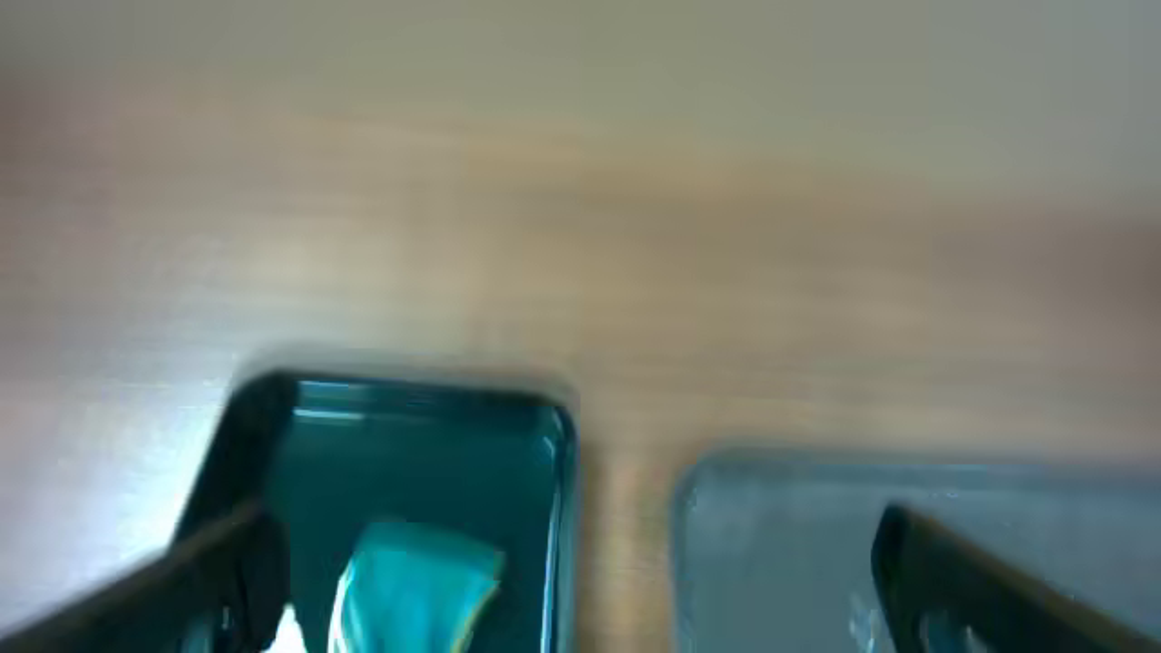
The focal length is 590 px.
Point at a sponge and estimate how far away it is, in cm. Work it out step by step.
Pixel: (414, 584)
Opposite edges: (338, 587), (497, 587)
Size in pixels = 497 - 338 = 159 px
True size ≈ 7.4 cm
Depth = focal length · true size / size in pixels = 590 · 7.4 / 159 = 27.5 cm
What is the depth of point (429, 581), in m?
0.275
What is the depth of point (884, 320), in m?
0.434
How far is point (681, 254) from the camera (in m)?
0.444
